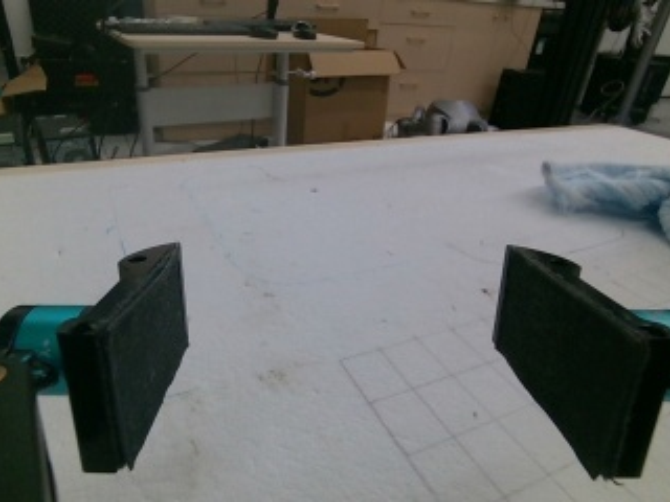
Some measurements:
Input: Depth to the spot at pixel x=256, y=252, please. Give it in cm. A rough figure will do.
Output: about 26cm
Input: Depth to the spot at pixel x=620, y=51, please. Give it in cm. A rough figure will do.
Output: about 298cm
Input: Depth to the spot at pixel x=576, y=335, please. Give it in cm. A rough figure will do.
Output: about 8cm
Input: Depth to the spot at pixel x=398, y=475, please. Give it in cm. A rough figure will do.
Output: about 15cm
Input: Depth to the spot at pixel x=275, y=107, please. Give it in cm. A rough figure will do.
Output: about 196cm
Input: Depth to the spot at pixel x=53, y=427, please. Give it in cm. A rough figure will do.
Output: about 14cm
